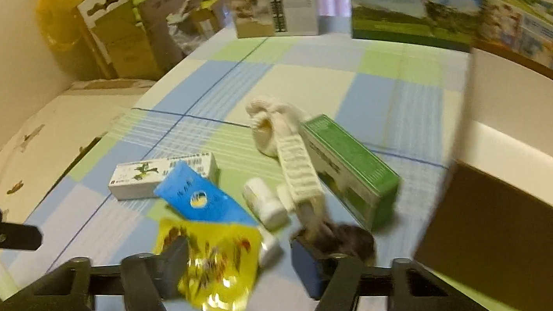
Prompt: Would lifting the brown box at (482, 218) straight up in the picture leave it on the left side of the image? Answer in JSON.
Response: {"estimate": "no"}

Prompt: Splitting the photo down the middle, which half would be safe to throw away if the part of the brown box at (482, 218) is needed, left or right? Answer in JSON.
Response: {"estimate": "left"}

